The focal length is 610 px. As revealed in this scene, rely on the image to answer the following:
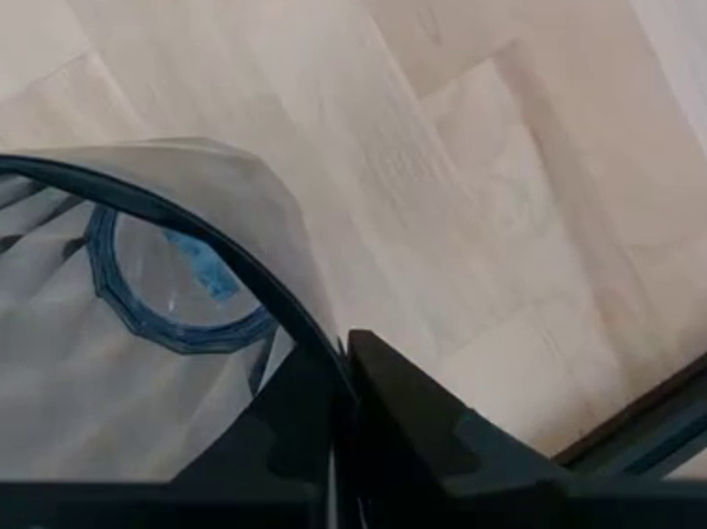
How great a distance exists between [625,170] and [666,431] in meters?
0.104

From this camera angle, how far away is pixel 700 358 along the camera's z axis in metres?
0.272

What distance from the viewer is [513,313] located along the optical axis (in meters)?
0.251

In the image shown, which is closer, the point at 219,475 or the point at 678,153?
the point at 219,475

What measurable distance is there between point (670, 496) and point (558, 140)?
0.229 meters

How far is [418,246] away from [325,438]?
0.573 feet

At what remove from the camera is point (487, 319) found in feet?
0.816

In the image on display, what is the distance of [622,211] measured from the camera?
0.259 meters

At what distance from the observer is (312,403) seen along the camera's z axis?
3.00 inches

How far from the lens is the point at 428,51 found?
0.765 ft

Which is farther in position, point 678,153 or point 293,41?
point 678,153

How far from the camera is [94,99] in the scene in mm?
204

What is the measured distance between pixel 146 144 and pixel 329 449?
0.167m

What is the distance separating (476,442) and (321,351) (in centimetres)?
3.4

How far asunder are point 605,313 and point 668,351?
0.033 m

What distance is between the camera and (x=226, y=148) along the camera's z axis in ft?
0.713

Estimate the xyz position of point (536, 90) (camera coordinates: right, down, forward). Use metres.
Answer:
(0.070, -0.068, 0.245)

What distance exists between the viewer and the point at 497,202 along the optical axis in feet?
0.805

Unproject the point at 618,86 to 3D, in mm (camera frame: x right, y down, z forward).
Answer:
(103, -70, 254)

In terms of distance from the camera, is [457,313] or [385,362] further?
[457,313]

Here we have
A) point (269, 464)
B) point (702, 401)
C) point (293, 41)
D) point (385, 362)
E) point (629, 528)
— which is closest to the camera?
point (629, 528)

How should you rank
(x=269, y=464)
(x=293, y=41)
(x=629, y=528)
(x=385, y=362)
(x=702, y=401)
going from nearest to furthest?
(x=629, y=528) → (x=269, y=464) → (x=385, y=362) → (x=293, y=41) → (x=702, y=401)

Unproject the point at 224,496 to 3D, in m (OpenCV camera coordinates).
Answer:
(-0.008, 0.014, 0.035)
